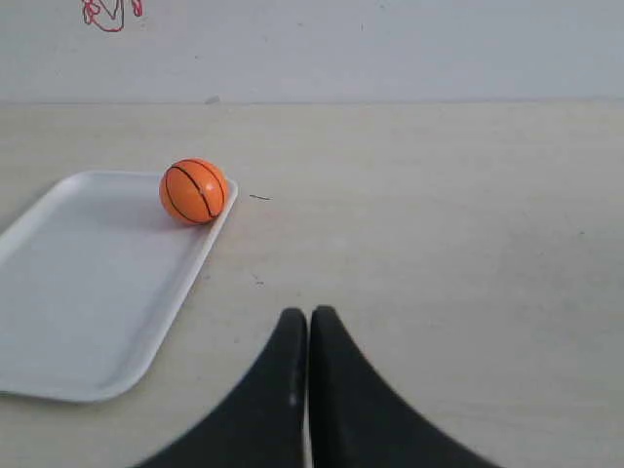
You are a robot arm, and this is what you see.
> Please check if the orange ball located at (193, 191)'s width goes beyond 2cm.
Yes.
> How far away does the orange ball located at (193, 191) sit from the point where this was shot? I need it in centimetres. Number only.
41.2
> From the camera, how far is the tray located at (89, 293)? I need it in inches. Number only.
15.0
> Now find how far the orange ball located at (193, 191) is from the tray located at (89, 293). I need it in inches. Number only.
4.5
